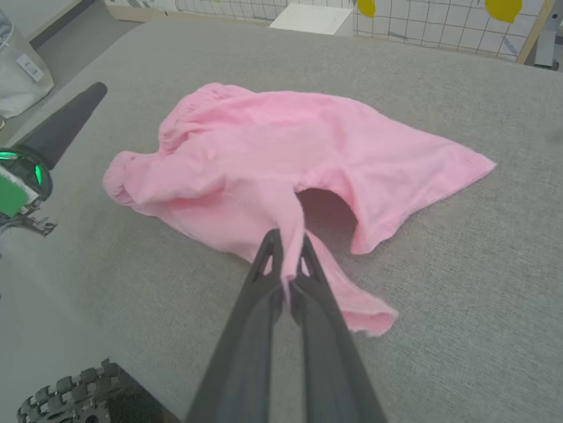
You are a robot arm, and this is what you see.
(1) What's the distance from my viewpoint to pixel (562, 202) (cm)?
Solution: around 24.1 cm
(2) Determine whether pixel (236, 27) or pixel (349, 259) is closer to the camera.
Solution: pixel (349, 259)
(3) Which is the more faraway one, pixel (274, 43) or pixel (536, 173)?
Solution: pixel (274, 43)
(4) depth of pixel (445, 346)
[cm]
Solution: around 21.3 cm
(5) depth of pixel (105, 214)
[cm]
Solution: around 34.6 cm
(6) What's the as-the-crow-flies distance from pixel (349, 259) to pixel (105, 214) (cm)?
Solution: around 29.0 cm
